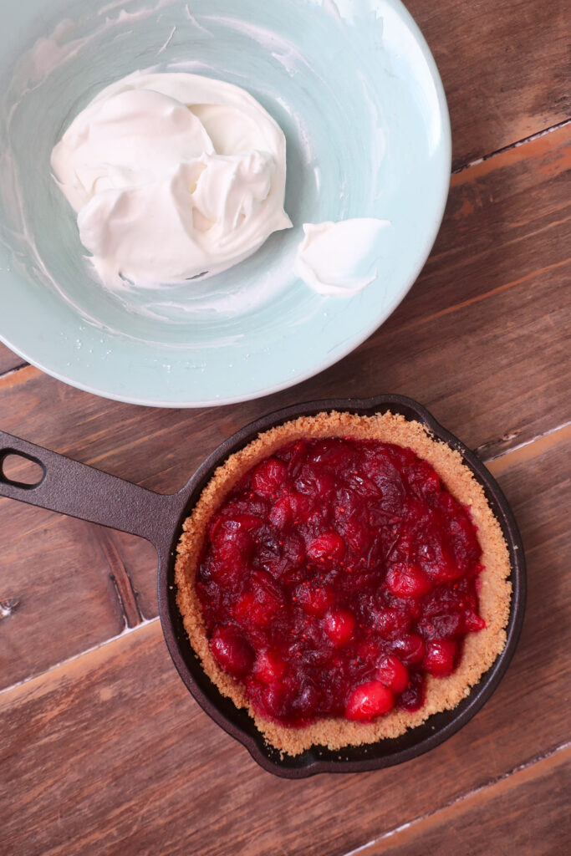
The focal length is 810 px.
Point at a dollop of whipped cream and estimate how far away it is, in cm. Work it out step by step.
Position in the image: (173, 176)
Edge pixels: (60, 186), (284, 168)
Size in pixels = sqrt((284 - 60)^2 + (186 - 168)^2) = 225 px
Physical size ≈ 9.4 cm
Depth = focal length * physical size / size in pixels = 810 * 9.4 / 225 = 33.8 cm
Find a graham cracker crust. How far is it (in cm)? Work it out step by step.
Position in the image: (488, 578)
Edge pixels: (270, 429), (436, 711)
Size in pixels = sqrt((436 - 270)^2 + (711 - 429)^2) = 327 px
Physical size ≈ 14.2 cm
Depth = focal length * physical size / size in pixels = 810 * 14.2 / 327 = 35.2 cm
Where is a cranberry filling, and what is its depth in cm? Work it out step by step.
Position in the image: (338, 579)
Edge pixels: (261, 713), (413, 454)
Size in pixels = sqrt((413 - 261)^2 + (713 - 454)^2) = 300 px
Physical size ≈ 13.1 cm
Depth = focal length * physical size / size in pixels = 810 * 13.1 / 300 = 35.4 cm
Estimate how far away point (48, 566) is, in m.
0.38
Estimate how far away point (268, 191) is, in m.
0.34
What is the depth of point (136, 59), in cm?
34.9
